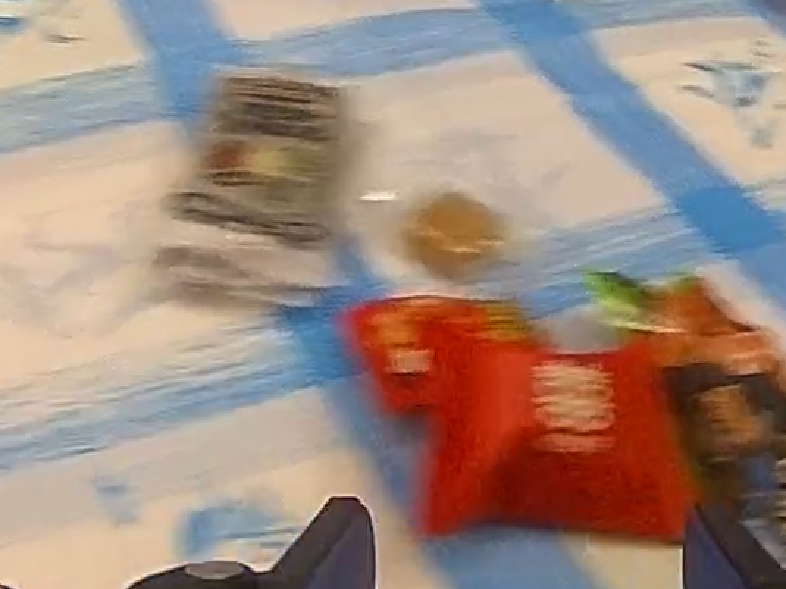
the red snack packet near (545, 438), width 49 mm
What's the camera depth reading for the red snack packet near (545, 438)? 207 mm
